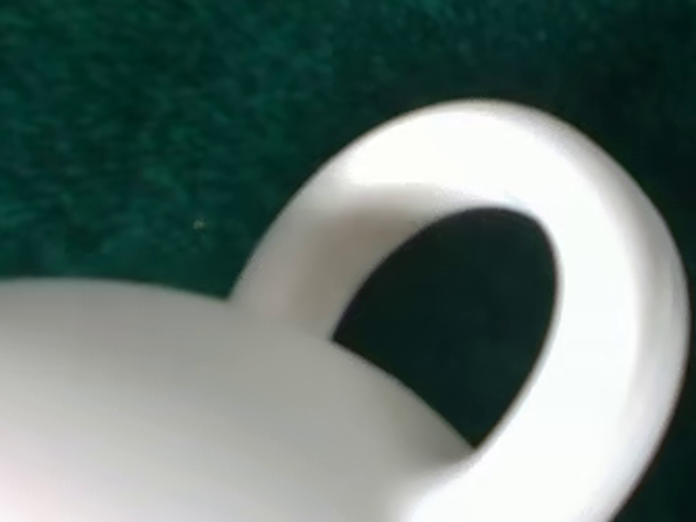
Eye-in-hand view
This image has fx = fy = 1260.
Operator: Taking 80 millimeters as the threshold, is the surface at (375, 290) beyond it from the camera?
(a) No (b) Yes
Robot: (b) Yes
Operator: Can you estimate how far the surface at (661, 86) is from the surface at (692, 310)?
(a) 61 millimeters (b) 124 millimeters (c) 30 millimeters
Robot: (c) 30 millimeters
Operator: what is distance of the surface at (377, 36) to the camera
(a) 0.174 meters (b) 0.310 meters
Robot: (a) 0.174 meters
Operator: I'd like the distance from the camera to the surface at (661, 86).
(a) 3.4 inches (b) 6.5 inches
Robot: (b) 6.5 inches
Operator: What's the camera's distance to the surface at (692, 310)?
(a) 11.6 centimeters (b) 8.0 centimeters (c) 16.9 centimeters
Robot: (c) 16.9 centimeters
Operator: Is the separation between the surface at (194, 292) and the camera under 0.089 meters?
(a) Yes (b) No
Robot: (b) No
